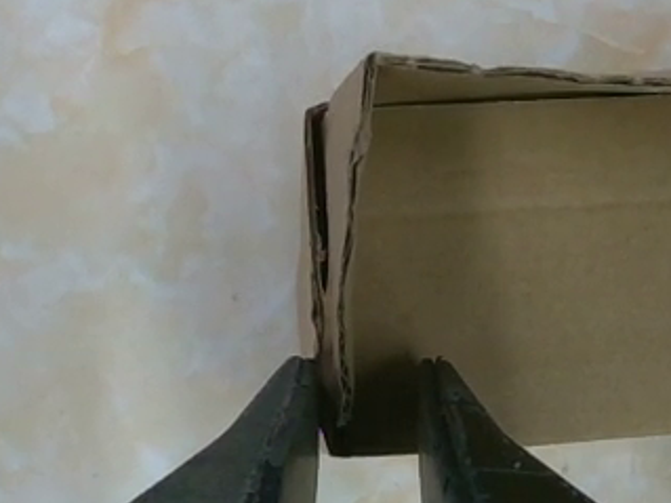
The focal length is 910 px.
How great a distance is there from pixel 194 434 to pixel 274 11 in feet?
0.54

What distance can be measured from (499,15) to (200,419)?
0.19 metres

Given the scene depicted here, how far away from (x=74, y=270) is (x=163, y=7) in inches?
4.23

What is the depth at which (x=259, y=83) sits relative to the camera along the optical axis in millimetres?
351

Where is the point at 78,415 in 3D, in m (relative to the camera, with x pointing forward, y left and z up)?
(0.323, 0.091, -0.058)

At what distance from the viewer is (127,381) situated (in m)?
0.33

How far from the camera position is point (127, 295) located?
13.10 inches

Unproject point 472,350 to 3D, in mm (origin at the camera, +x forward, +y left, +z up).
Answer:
(182, -27, -20)

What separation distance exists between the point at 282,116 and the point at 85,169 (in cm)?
7.6

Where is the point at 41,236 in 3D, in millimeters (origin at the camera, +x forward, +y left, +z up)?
(336, 107, 5)

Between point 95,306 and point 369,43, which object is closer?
point 95,306

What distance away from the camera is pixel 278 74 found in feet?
1.15

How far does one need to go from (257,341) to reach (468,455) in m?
0.23

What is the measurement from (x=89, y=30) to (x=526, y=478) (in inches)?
11.89

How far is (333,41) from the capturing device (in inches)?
14.01

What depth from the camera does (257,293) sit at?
1.098 ft

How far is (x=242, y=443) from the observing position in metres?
0.11

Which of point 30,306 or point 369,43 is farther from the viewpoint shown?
point 369,43

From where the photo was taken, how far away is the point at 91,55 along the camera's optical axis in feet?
1.15

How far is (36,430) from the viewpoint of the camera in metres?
0.32
